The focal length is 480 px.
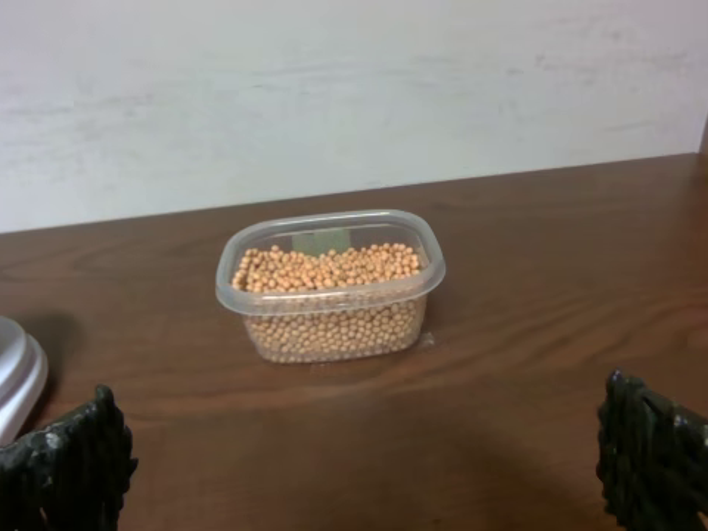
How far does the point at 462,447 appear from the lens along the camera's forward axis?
28.8cm

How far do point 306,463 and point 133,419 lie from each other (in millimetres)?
127

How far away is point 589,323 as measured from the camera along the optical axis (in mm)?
378

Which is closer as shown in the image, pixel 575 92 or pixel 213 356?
pixel 213 356

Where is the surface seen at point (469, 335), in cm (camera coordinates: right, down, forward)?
(9.0, 5.5, 37.4)

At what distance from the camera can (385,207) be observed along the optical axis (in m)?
0.584

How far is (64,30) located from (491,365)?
533 mm

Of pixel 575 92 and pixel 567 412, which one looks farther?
pixel 575 92

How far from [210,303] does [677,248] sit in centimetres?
45.1

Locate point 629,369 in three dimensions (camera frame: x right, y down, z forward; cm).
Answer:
(19.3, 7.3, 33.4)

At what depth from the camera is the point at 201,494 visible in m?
0.273

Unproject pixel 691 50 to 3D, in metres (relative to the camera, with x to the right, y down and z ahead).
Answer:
(0.430, -0.274, 0.605)

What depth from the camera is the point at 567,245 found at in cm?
48.3

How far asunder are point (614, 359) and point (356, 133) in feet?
1.268

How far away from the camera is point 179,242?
54.1cm

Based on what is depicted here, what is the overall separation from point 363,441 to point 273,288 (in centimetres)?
12.1

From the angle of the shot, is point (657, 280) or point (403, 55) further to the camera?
point (403, 55)

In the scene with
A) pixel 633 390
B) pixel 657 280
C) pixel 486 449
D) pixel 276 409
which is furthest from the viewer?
pixel 657 280

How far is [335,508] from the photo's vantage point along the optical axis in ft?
0.855

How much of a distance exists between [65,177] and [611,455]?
0.632m

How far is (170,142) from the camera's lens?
56.4 cm

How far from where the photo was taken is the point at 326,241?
0.401 m

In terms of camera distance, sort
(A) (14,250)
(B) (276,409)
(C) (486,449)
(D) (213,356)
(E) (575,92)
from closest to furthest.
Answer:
1. (C) (486,449)
2. (B) (276,409)
3. (D) (213,356)
4. (A) (14,250)
5. (E) (575,92)
